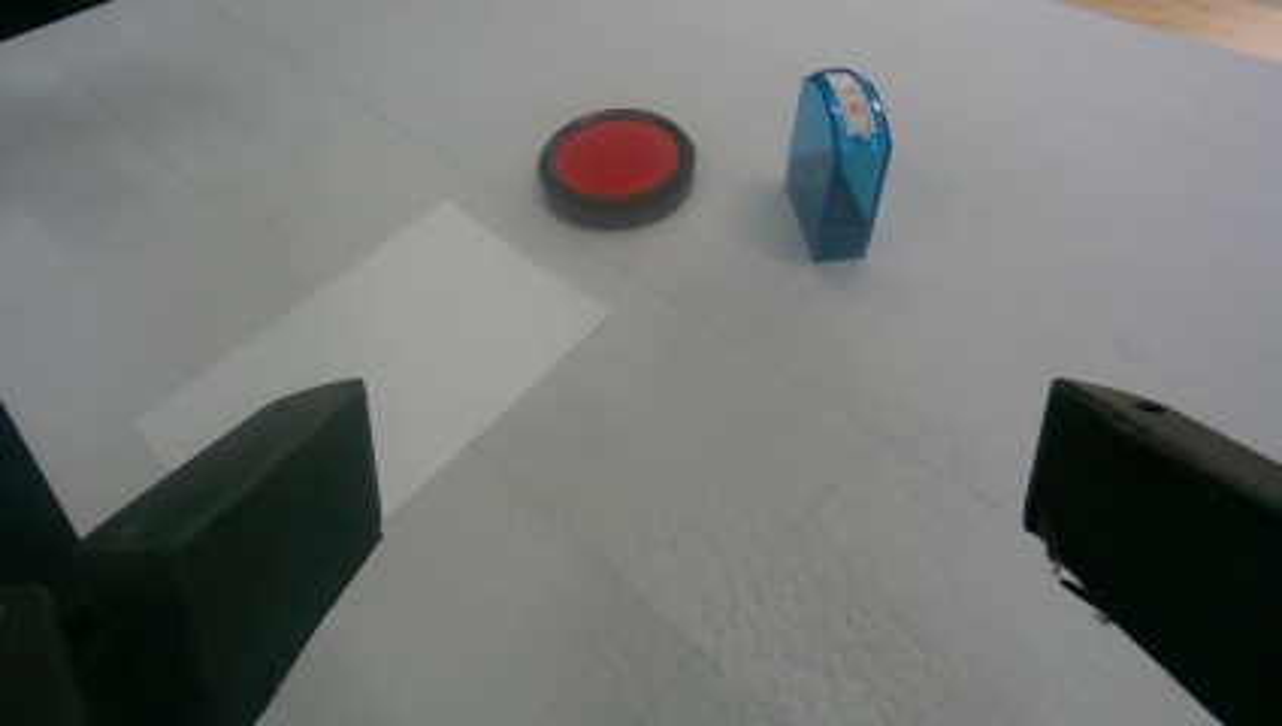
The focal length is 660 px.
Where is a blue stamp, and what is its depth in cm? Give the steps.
Location: (839, 164)
Edge pixels: (821, 262), (853, 71)
Span in pixels = sqrt((853 - 821)**2 + (262 - 71)**2) = 194 px
True span ~ 7.0 cm
Depth = focal length * true span / span in pixels = 660 * 7.0 / 194 = 23.8 cm
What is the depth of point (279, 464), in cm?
6.9
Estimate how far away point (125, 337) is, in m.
0.266
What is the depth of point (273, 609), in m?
0.067
